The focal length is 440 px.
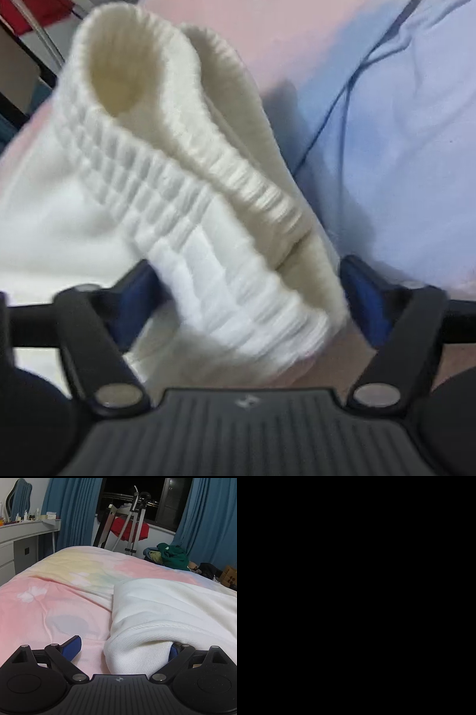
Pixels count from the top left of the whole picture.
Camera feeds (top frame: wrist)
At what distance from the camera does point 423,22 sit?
0.20 metres

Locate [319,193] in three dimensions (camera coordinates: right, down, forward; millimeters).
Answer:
(38, -21, 205)

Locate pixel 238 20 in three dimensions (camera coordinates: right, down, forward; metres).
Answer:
(0.000, -0.175, 0.328)

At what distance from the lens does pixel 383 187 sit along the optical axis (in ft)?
0.59

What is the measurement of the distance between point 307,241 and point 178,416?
0.07m

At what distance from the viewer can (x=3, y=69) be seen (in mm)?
1026

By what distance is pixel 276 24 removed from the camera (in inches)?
11.58

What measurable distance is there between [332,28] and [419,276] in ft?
0.58

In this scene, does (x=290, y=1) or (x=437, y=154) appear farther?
(x=290, y=1)

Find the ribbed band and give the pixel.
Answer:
(183, 164)

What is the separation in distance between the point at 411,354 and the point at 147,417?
44mm

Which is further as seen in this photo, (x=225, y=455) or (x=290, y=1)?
(x=290, y=1)

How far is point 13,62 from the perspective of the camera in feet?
3.57

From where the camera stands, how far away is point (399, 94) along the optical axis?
19.4cm

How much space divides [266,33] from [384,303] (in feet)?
0.85

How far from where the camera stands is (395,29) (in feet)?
0.70

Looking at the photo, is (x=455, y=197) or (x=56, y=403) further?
(x=455, y=197)

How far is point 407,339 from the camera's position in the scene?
0.07m
